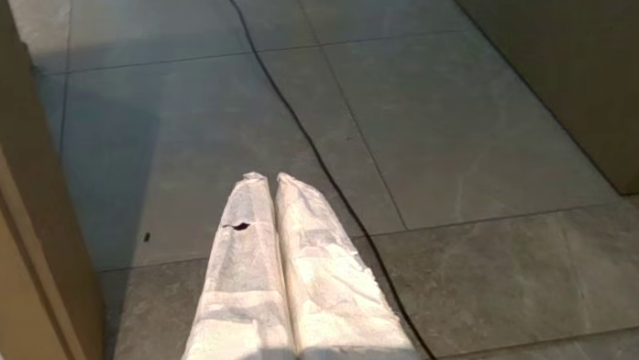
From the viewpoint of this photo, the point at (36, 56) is 139.0 centimetres away.
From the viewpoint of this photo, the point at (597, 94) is 120.5 centimetres away.
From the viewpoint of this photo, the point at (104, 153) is 114.7 centimetres away.
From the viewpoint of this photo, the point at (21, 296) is 55.6 centimetres away.
